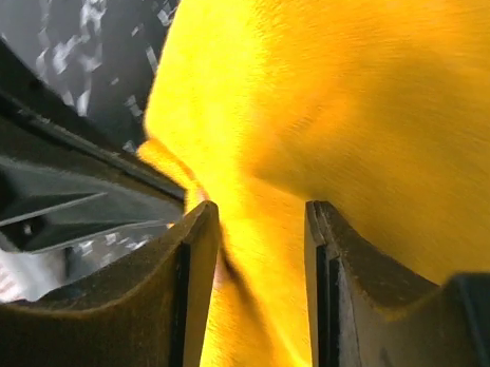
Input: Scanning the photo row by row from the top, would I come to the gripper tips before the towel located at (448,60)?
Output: no
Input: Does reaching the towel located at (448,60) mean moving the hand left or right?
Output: right
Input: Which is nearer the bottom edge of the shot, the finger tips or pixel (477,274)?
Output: pixel (477,274)
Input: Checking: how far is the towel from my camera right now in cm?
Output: 10.8 cm
